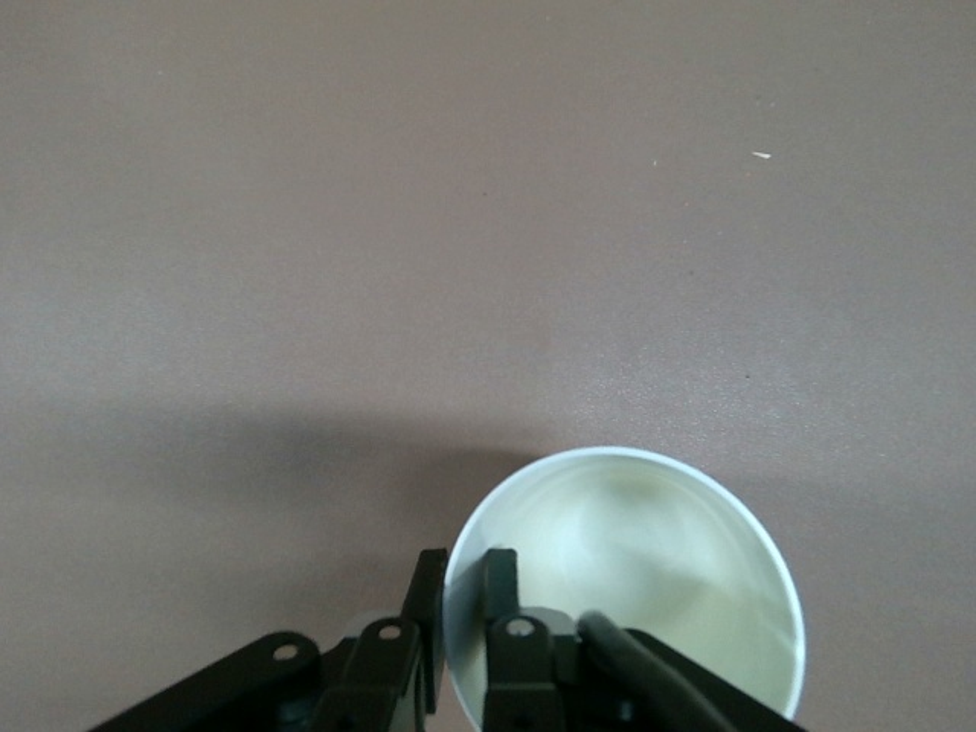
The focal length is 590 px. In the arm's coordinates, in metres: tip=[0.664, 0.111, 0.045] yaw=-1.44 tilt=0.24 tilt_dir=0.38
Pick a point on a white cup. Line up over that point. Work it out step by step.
White cup: at (626, 532)
Spot straight below the gripper: (452, 583)
Error right in the picture ≈ 0.053 m
Error up in the picture ≈ 0.008 m
Picture right, in the arm's axes = (cos(yaw), sin(yaw)) = (cos(-1.44), sin(-1.44)) = (0.130, -0.991)
Picture up, in the arm's axes = (-sin(yaw), cos(yaw)) = (0.991, 0.130)
Move = error right * picture right + error up * picture up = 0.053 * (0.130, -0.991) + 0.008 * (0.991, 0.130) = (0.015, -0.051) m
New position = tip + move = (0.664, 0.111) + (0.015, -0.051) = (0.679, 0.060) m
Length of the move = sqrt(0.015^2 + (-0.051)^2) = 0.053 m
Lined up to begin with (within 0.02 m)? 0.053 >= 0.02, so no
